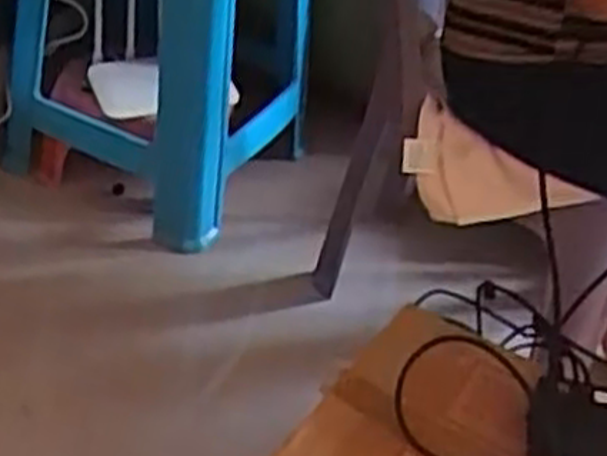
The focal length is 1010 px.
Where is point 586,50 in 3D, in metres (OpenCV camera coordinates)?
(0.260, -0.167, 0.989)

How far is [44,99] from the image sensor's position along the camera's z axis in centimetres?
130.6

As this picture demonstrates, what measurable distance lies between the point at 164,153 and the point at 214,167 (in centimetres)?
7.0

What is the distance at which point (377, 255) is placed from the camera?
4.628 feet

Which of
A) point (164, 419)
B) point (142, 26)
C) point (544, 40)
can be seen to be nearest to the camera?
point (544, 40)

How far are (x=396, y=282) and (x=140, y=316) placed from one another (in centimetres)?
35.4

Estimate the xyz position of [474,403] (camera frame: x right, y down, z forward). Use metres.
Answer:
(0.147, 0.153, 0.927)

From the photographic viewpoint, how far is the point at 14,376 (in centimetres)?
117.9

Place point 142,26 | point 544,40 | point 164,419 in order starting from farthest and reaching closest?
point 142,26
point 164,419
point 544,40

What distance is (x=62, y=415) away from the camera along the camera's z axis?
1178 millimetres

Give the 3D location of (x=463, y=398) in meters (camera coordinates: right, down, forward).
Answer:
(0.138, 0.149, 0.933)

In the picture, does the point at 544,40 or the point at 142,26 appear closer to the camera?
the point at 544,40

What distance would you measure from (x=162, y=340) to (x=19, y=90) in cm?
39.5

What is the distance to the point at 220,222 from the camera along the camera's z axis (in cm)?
135.7

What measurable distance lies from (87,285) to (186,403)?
197mm

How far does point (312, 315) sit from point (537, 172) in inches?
14.68

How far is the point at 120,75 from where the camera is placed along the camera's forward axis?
135.3 cm

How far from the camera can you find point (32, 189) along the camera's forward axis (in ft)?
4.612

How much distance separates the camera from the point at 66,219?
1347 millimetres

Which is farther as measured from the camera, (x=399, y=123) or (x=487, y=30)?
(x=399, y=123)

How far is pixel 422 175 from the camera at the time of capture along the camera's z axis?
3.509 feet

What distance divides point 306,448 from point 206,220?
482 mm
